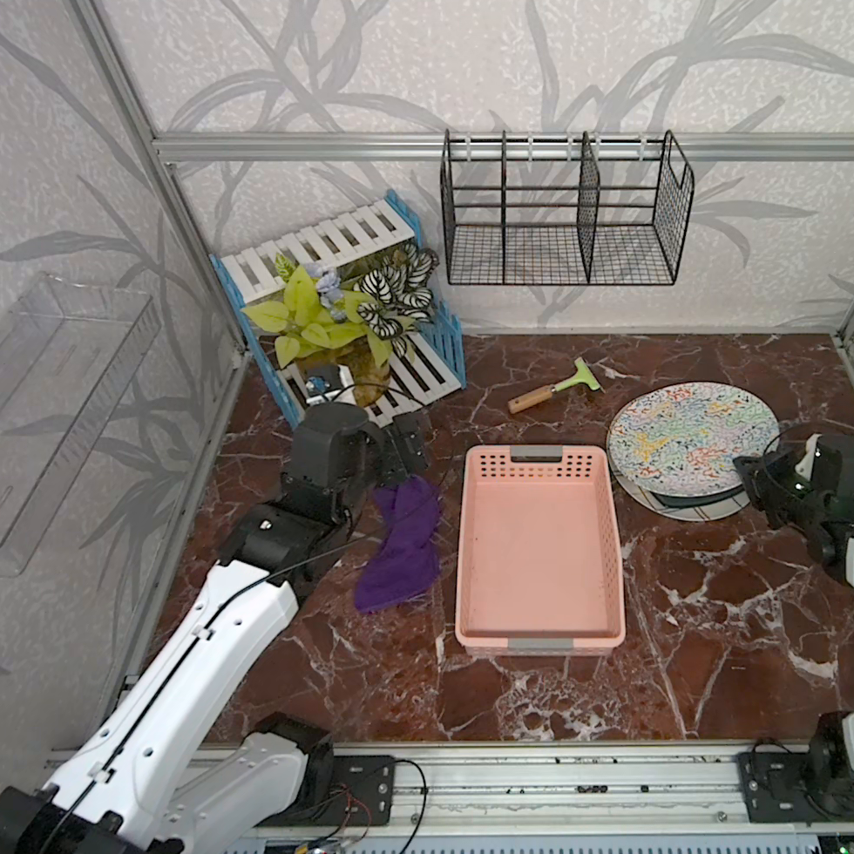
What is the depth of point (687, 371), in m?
1.179
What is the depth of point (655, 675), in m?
0.837
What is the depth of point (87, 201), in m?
0.853
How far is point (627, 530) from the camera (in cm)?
97.2
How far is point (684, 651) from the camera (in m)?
0.855
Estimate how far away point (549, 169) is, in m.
1.022
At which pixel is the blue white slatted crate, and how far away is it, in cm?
(243, 273), 92.6 cm
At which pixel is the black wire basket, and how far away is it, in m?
(515, 210), 1.076 m
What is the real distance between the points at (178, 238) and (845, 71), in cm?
105.0
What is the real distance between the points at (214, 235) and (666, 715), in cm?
101.4
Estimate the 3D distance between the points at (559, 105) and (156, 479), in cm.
84.6
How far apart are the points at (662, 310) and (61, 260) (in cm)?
96.0
